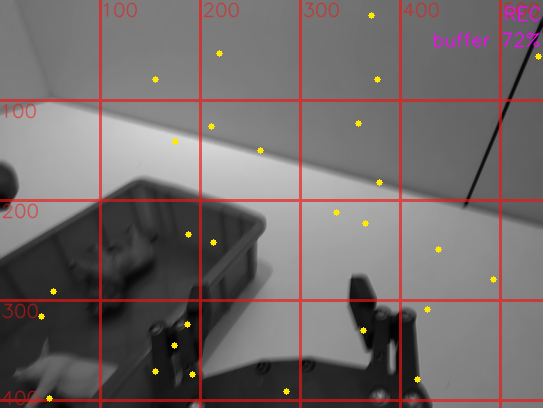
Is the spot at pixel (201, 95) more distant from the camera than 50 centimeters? yes
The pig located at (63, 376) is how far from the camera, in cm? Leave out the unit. 23.8
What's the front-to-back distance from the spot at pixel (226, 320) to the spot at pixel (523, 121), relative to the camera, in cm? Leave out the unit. 7.9
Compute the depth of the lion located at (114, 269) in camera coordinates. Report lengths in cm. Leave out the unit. 33.0
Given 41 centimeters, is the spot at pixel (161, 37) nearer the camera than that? no
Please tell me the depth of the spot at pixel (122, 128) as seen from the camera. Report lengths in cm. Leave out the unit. 68.5
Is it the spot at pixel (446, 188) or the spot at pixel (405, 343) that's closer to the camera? spot at pixel (405, 343)
